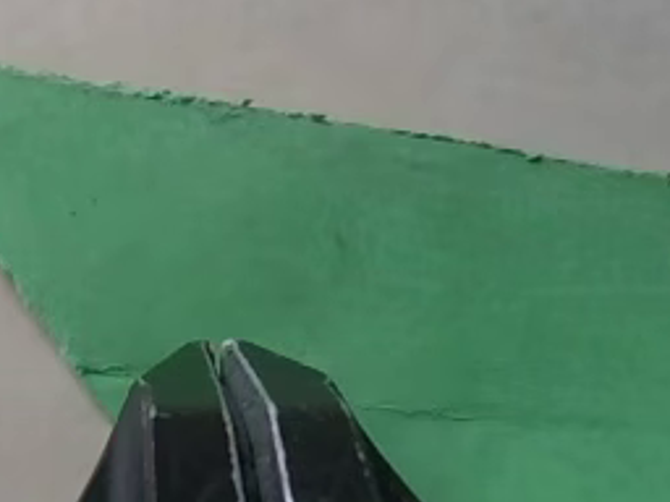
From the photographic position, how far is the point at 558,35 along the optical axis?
0.14 m

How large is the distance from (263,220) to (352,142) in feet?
0.06

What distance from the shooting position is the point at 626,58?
0.460ft

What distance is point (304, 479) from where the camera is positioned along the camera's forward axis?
0.07 m

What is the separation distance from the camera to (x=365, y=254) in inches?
4.38

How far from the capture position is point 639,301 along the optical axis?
0.11 m

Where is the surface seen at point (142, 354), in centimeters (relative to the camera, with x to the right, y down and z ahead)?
(-1.9, 1.0, 10.1)

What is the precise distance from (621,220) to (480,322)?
2.3 cm

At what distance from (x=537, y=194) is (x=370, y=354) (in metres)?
0.03

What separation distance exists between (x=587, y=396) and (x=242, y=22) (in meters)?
0.06

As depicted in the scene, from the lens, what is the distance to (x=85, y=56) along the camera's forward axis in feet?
0.41

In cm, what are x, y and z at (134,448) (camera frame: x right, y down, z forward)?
(-1.4, 1.4, 6.9)

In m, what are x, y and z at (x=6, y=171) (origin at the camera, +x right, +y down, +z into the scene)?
(-0.036, -0.009, 0.111)

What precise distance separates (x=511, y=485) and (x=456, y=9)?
0.07 metres

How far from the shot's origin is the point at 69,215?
10.7 cm

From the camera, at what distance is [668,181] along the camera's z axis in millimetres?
131

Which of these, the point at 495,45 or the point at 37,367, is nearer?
the point at 37,367

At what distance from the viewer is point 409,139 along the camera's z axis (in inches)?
4.97

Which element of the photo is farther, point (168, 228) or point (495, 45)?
point (495, 45)

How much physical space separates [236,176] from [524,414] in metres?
0.04

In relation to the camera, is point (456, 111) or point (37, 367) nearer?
point (37, 367)
